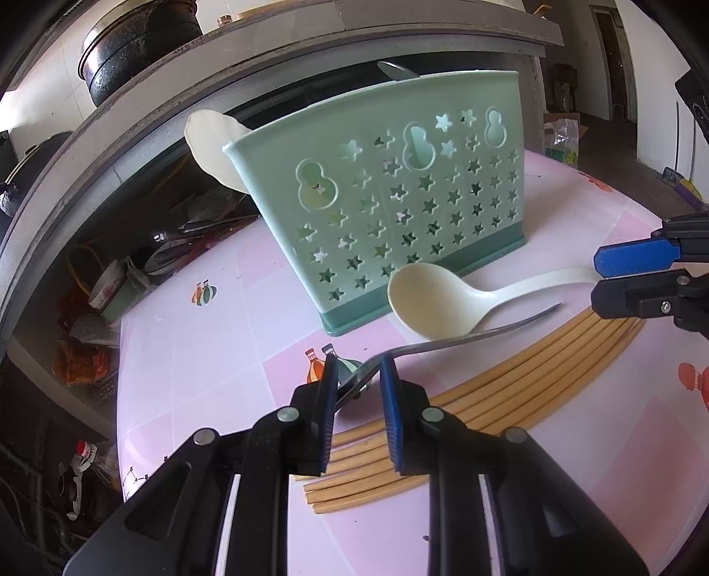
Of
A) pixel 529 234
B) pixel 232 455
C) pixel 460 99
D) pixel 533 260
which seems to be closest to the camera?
pixel 232 455

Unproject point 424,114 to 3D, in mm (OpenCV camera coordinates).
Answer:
(37, -97, 117)

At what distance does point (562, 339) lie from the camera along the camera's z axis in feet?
0.425

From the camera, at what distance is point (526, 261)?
18.7 cm

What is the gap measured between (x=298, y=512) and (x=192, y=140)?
0.210 metres

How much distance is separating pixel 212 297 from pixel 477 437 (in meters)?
0.296

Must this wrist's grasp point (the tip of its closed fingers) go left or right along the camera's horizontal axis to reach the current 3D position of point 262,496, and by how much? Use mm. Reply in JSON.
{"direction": "left", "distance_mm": 21}

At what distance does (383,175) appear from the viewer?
135 mm

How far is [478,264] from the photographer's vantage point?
0.644ft

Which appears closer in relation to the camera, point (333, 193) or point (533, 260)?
point (333, 193)

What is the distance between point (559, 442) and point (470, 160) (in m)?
0.171

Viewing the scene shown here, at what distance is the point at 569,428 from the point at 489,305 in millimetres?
97

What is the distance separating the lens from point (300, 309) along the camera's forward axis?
0.228m

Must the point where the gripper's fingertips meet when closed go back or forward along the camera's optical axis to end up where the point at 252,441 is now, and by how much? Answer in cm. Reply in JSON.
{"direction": "back", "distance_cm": 6.4}

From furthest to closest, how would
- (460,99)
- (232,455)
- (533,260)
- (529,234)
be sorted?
(529,234)
(533,260)
(460,99)
(232,455)

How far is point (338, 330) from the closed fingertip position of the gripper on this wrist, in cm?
6.6

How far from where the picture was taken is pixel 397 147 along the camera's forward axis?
12.6 cm

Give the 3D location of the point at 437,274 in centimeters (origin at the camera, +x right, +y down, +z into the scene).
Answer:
(5.6, -1.6, 17.9)

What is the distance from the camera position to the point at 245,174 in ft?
0.370

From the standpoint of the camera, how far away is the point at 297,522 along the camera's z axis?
0.109m

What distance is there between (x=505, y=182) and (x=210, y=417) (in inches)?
11.01

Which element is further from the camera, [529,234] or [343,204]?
[529,234]

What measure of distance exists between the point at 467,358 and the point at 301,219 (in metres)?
0.124

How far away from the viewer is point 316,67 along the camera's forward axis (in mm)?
282

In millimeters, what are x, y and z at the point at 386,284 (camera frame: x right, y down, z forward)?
(21, -10, 185)

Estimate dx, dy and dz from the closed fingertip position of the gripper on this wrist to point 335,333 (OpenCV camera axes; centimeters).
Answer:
(-1.3, -0.9, 6.4)
